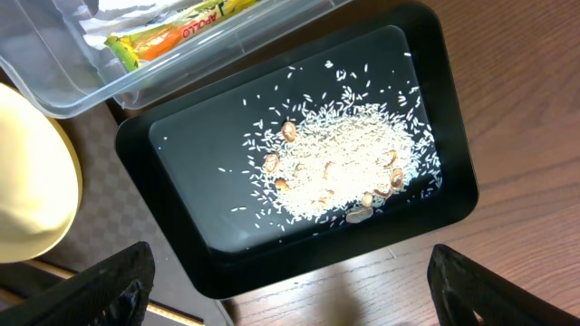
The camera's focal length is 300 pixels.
> How far is the black tray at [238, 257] from where the fingertips are? Measure in cm. Number only.
24
